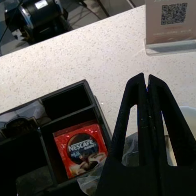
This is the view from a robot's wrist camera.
Give the depth of the spot at pixel (85, 91) relative to the camera. -> 36.7 centimeters
Does the spot at pixel (99, 114) appear deeper in the image than the spot at pixel (64, 59)? -> nope
Quick one: the spot at pixel (87, 53) or the red Nescafe packet @ (80, 149), which is farther out from the camera? -> the spot at pixel (87, 53)
the spot at pixel (162, 36) further from lens than the spot at pixel (97, 139) -> yep
